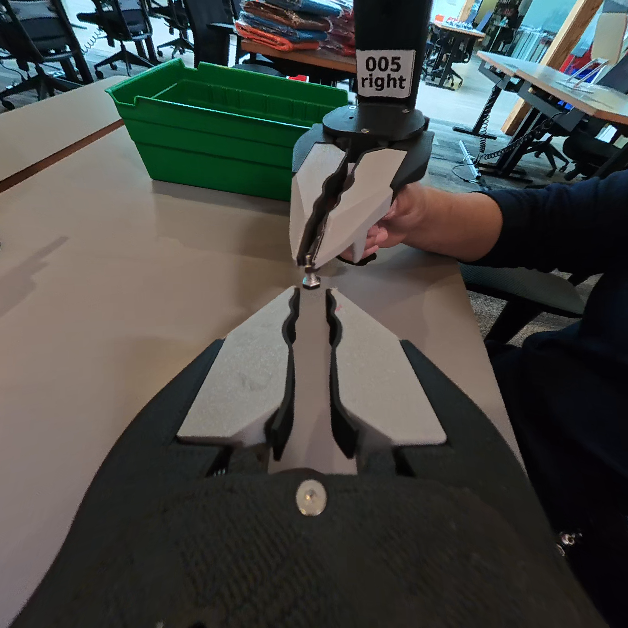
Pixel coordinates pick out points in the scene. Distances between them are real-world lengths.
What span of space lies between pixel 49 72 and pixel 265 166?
152.54 inches

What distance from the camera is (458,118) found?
369.0 centimetres

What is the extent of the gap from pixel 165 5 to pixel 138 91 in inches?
218.06

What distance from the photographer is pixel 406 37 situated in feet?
0.528

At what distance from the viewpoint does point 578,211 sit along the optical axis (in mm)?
314

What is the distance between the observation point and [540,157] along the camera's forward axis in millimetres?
3090

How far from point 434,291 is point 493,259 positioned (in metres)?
0.126

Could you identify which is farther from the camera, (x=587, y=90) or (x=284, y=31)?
(x=587, y=90)

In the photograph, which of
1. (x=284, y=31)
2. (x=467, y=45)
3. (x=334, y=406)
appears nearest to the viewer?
(x=334, y=406)

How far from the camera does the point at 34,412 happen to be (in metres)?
0.183

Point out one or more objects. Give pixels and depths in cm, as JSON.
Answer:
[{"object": "grey bench", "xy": [136, 271], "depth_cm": 27.3}]

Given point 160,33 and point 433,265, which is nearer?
point 433,265

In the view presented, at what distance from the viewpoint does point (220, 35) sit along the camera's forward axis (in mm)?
1614

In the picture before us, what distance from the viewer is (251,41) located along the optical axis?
1.349 m

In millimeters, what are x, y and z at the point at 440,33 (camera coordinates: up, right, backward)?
(4676, 2110, -4387)

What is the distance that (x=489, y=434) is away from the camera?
0.065 m

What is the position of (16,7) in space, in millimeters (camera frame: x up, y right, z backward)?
(1990, -1926, -1708)

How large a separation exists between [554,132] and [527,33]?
3695 mm
